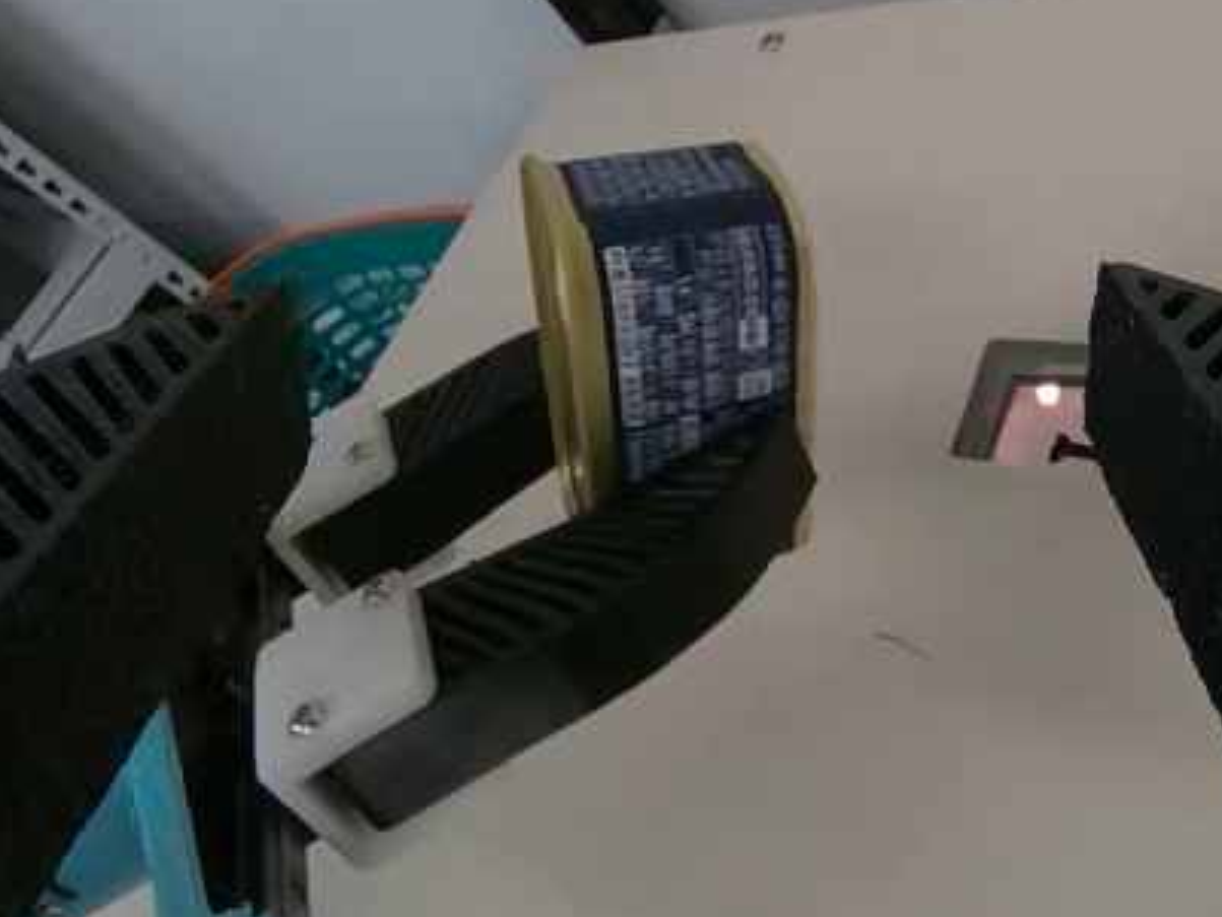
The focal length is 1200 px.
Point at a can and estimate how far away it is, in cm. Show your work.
Pixel: (668, 257)
Edges: (657, 150), (693, 449)
Span in pixels = sqrt((693 - 657)^2 + (449 - 150)^2) = 301 px
True span ≈ 6.0 cm
Depth = focal length * true span / span in pixels = 1200 * 6.0 / 301 = 23.9 cm
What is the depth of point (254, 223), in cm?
137.6
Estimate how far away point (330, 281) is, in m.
0.93
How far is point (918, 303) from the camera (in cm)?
48.0
